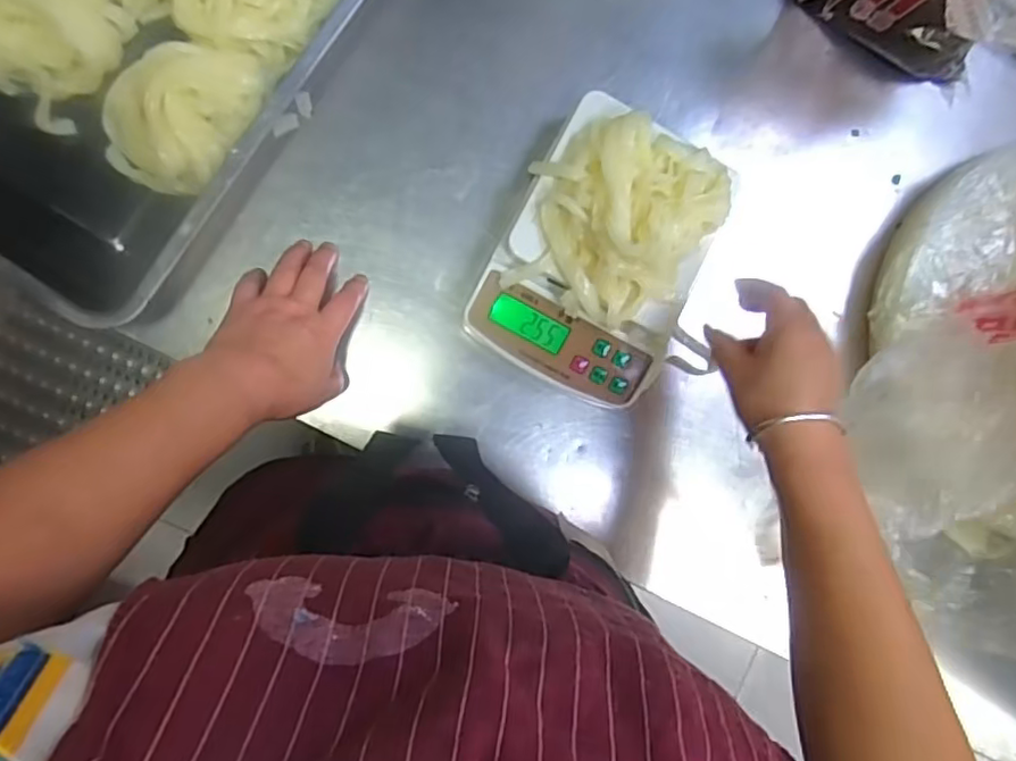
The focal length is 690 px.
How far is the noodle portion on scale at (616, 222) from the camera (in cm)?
51.8
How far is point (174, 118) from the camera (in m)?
0.488
